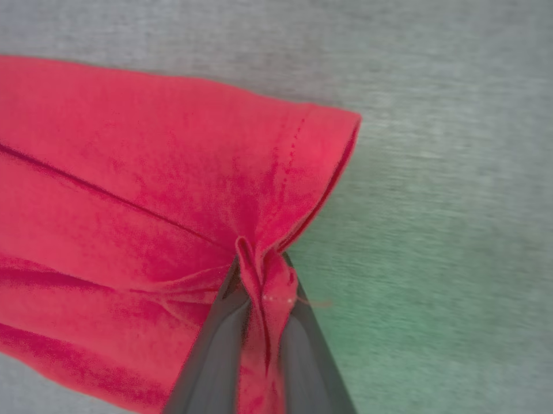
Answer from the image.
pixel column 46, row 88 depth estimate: 92 mm
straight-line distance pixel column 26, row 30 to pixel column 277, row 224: 119 mm
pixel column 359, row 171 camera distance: 95 mm
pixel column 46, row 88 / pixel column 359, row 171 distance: 112 mm
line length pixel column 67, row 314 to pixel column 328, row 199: 108 mm
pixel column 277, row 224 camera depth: 88 mm
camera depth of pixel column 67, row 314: 103 mm
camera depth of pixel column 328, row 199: 96 mm
